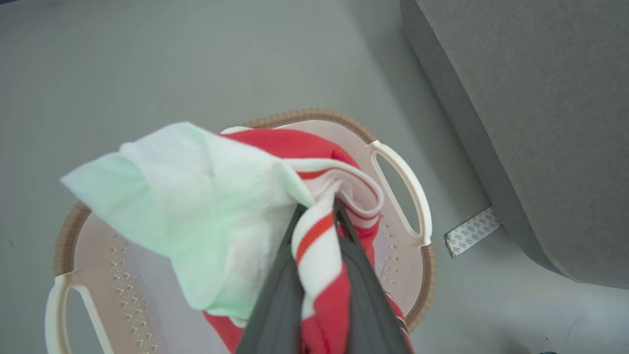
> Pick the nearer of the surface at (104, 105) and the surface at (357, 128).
surface at (357, 128)
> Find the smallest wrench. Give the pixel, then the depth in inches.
Not visible
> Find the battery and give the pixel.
Not in the image
